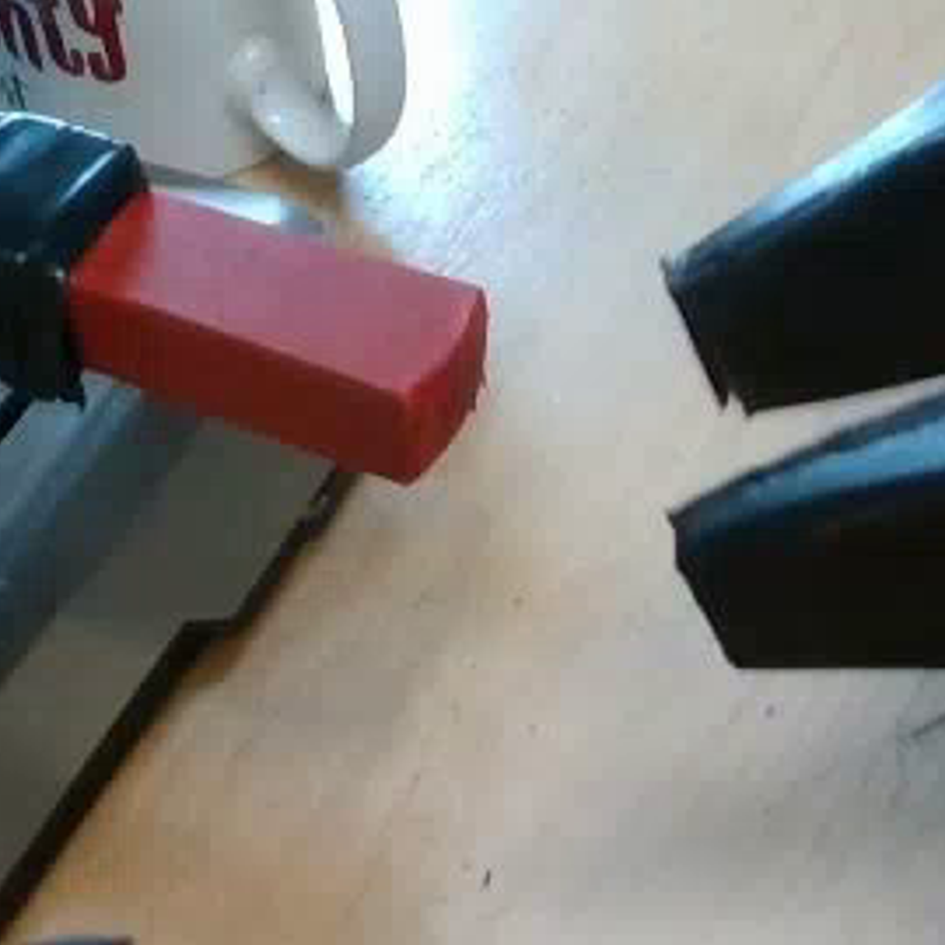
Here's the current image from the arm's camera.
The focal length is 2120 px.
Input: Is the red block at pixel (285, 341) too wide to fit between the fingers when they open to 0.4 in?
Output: Yes.
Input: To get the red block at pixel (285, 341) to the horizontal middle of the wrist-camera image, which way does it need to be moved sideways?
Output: right
